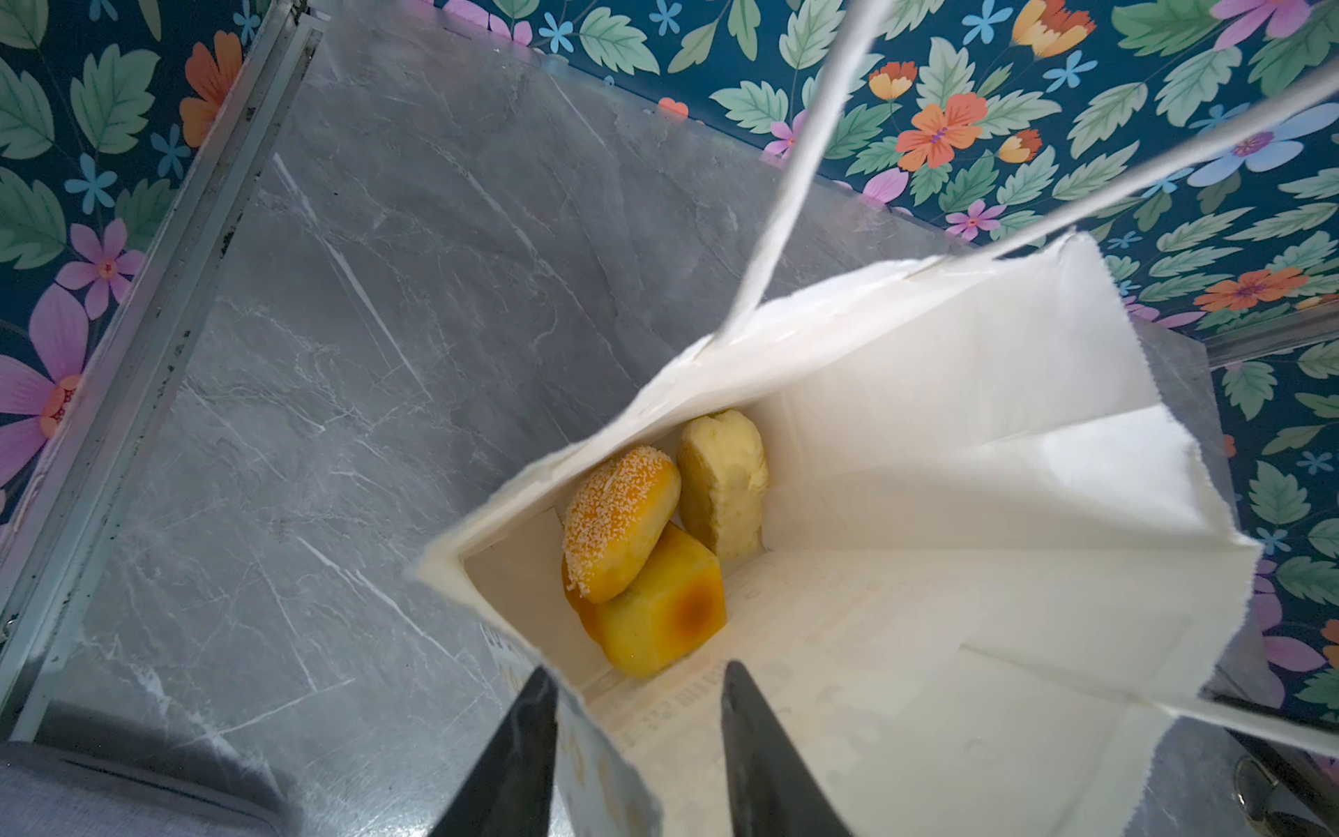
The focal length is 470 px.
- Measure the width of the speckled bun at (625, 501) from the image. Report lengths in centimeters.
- around 5.1 cm
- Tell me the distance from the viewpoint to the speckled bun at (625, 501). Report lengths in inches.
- around 9.8 in
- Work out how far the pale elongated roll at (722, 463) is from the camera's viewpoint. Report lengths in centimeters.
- around 28.0 cm
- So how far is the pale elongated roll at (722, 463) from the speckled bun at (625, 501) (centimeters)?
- around 6.8 cm
